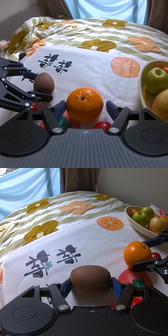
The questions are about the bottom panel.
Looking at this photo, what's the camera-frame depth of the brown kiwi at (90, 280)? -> 12.6 centimetres from the camera.
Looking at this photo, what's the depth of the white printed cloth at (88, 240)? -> 23.1 centimetres from the camera.
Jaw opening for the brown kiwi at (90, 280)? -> roughly 5.8 centimetres
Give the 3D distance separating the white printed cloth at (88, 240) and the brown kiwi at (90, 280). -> I'd say 12.8 centimetres.
